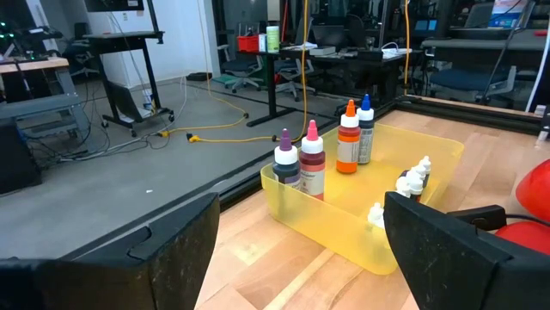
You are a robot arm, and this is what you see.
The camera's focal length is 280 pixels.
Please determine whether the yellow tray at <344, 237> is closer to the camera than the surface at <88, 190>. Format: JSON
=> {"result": true}
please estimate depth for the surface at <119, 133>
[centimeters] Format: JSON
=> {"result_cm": 303.6}
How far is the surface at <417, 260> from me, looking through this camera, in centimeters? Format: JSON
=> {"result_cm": 8.4}
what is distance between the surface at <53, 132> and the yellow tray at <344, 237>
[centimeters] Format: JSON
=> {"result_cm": 316.5}
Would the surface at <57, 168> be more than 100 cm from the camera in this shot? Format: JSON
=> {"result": true}
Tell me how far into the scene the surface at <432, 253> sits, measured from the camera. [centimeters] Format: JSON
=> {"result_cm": 7.7}
